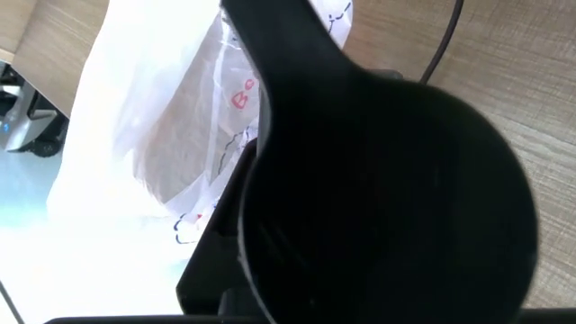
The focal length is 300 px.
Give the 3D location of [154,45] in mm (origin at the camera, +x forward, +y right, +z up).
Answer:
(281, -126, 110)

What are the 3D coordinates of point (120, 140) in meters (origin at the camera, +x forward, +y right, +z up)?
(0.287, -0.162, 0.019)

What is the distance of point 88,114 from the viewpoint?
0.273 m

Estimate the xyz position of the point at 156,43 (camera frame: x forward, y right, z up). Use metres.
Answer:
(0.281, -0.125, 0.112)

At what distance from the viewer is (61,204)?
249mm

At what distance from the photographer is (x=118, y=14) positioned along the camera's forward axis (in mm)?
271

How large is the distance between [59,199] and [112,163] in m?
0.054

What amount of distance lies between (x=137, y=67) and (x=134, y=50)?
1.6cm

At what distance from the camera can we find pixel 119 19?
10.70 inches

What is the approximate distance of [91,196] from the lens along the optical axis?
27.4 cm

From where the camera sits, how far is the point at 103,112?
10.89 inches

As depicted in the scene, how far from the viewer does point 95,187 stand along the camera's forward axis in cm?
27.9

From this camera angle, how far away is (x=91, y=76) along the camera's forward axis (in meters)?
0.275

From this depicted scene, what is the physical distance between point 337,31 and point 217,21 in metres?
0.128

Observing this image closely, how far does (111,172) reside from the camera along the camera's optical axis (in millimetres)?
290
